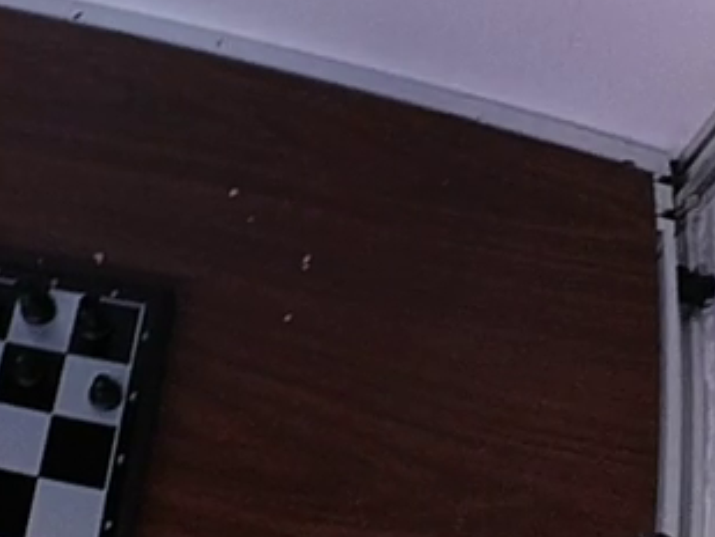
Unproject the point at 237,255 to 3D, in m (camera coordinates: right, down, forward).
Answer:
(-0.066, -0.007, 0.426)

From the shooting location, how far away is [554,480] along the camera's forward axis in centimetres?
40.0

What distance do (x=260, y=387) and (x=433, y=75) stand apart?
0.819ft

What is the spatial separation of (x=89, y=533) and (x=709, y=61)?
17.88 inches

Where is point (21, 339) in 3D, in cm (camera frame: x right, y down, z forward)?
(-16.3, 3.7, 36.0)

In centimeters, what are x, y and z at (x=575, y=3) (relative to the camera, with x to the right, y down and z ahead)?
(13.6, -15.8, 45.0)

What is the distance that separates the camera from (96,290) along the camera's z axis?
0.38m

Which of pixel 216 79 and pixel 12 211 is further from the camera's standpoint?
pixel 216 79

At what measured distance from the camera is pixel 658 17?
1.469ft

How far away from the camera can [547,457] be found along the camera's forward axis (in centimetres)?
40.6

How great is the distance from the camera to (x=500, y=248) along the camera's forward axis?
0.46 m

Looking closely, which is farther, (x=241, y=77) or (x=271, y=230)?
(x=241, y=77)

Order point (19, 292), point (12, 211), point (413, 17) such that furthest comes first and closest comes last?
point (413, 17)
point (12, 211)
point (19, 292)

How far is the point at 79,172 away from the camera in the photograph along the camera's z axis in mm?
428

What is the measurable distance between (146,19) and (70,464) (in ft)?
0.99

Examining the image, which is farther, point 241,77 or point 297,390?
point 241,77

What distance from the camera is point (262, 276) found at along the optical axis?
1.386ft

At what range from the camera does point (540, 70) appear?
0.50 meters

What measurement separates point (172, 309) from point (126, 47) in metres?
0.20

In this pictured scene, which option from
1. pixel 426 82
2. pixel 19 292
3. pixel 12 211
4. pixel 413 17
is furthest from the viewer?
pixel 426 82

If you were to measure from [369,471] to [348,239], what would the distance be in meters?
0.13

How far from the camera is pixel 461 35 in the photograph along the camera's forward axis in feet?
1.60

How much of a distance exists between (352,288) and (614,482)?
0.593ft
